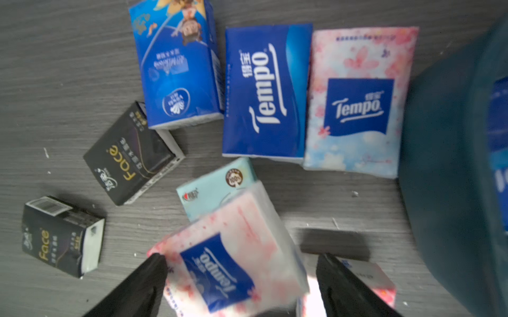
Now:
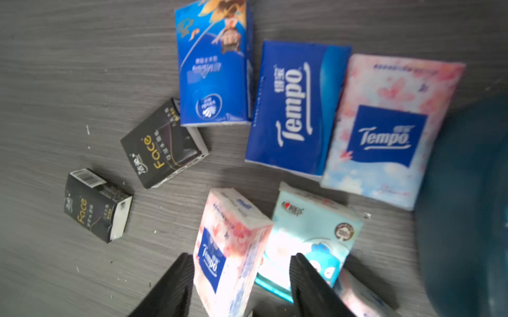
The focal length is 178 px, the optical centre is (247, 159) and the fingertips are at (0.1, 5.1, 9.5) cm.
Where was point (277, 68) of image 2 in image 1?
[243, 52]
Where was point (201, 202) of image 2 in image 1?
[183, 211]
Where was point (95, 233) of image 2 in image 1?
[63, 269]
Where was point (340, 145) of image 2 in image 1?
[317, 122]
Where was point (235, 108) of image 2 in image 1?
[204, 100]
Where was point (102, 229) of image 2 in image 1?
[70, 263]
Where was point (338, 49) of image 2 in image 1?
[299, 28]
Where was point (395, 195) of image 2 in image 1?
[377, 164]
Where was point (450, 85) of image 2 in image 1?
[409, 47]
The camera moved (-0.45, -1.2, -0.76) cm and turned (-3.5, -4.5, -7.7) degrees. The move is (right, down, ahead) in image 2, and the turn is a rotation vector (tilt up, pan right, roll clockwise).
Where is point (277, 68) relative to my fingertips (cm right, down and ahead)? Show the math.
Same point in image 1: (243, 52)
Lens distortion: small
Without the rotation = (243, 52) rotated by (3.5, 4.5, 7.7) degrees = (273, 38)
Disparity in y = 38 - 68 = -30 px
Pixels from centre = 38 - 159 = -121 px
Depth = (focal length * move down - pixels from centre * move ahead) / disparity = (178 * (-1.2) - (-121) * (-0.76)) / (-30) = (-213.6 - 91.96) / (-30) = -305.56 / (-30) = 10.2 cm
Right of the camera ~ 1.8 cm
Down from the camera ~ -4.9 cm
From the fingertips = (right, down, depth) - fingertips = (1.8, -4.9, 10.2) - (0.1, 5.1, 9.5) = (1.7, -10.0, 0.7) cm
Between the fingers? no
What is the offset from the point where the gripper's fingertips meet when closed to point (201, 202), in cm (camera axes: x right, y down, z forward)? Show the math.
Same point in image 1: (183, 211)
Lens distortion: small
Without the rotation = (183, 211) rotated by (3.5, 4.5, 7.7) degrees = (194, 191)
Disparity in y = 191 - 202 = -11 px
Pixels from centre = 191 - 159 = 32 px
Depth = (focal length * move down - pixels from centre * move ahead) / disparity = (178 * (-1.2) - 32 * (-0.76)) / (-11) = (-213.6 - (-24.32)) / (-11) = -189.28 / (-11) = 17.2 cm
Right of the camera ~ -4.4 cm
Down from the camera ~ 3.9 cm
From the fingertips = (right, down, depth) - fingertips = (-4.4, 3.9, 17.2) - (0.1, 5.1, 9.5) = (-4.5, -1.2, 7.7) cm
Between the fingers? no
